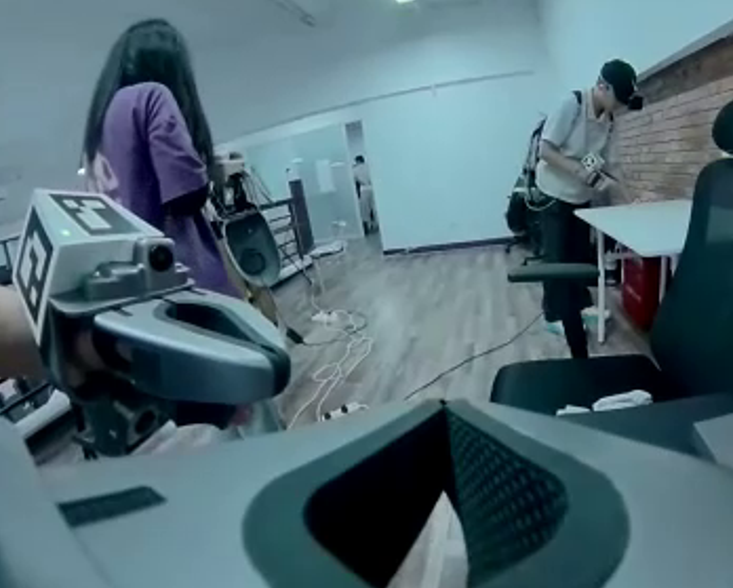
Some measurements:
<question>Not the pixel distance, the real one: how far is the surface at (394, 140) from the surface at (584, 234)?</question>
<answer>296 cm</answer>
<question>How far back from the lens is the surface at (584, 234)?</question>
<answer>150 cm</answer>
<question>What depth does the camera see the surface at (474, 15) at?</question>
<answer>280 cm</answer>
